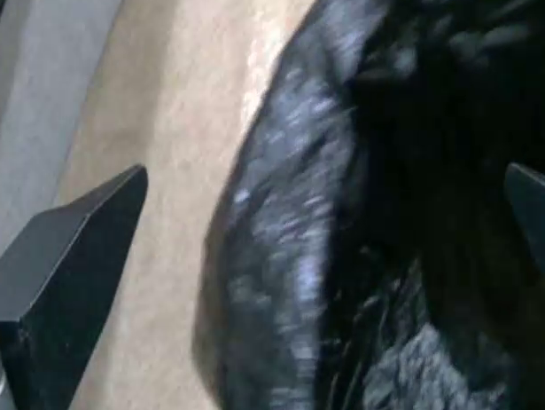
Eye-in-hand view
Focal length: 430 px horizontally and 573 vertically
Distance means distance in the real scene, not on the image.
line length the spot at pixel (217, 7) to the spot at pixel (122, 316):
300 mm
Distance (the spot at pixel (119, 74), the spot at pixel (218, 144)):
152 mm
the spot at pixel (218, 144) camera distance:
487 mm
